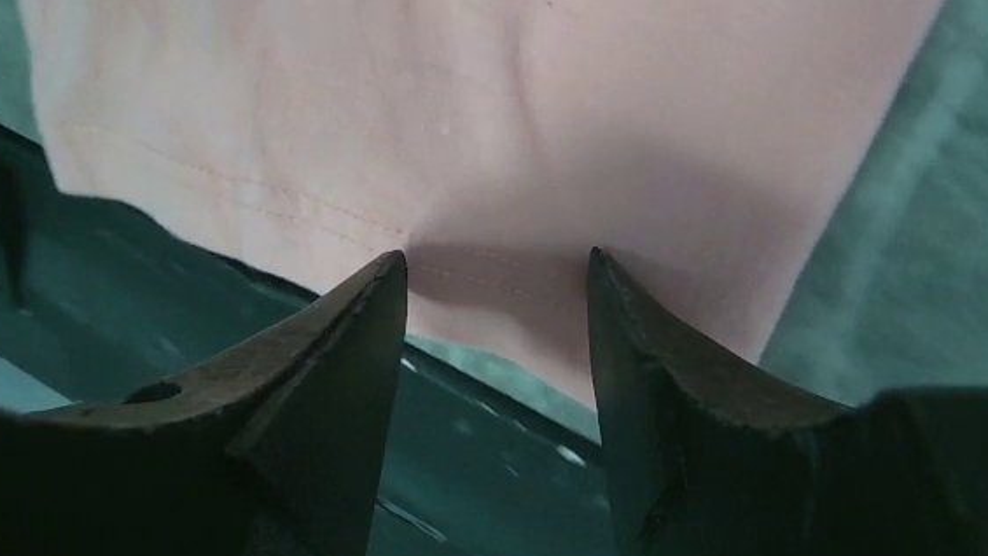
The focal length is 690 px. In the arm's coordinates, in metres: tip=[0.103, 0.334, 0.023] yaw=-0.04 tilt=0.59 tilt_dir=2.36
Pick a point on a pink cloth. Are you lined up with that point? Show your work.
Pink cloth: pixel (488, 23)
Where the gripper would land: (511, 253)
Error right in the picture ≈ -0.005 m
Error up in the picture ≈ 0.052 m
Picture right, in the arm's axes = (cos(yaw), sin(yaw)) = (cos(-0.04), sin(-0.04)) = (0.999, -0.040)
Picture up, in the arm's axes = (-sin(yaw), cos(yaw)) = (0.040, 0.999)
Move = error right × picture right + error up × picture up = -0.005 × (0.999, -0.040) + 0.052 × (0.040, 0.999) = (-0.003, 0.052) m
Target = tip + move = (0.103, 0.334) + (-0.003, 0.052) = (0.100, 0.386) m
Length of the move = √((-0.003)² + 0.052²) = 0.052 m
Lined up (within 0.02 m)? 0.052 ≥ 0.02, so no
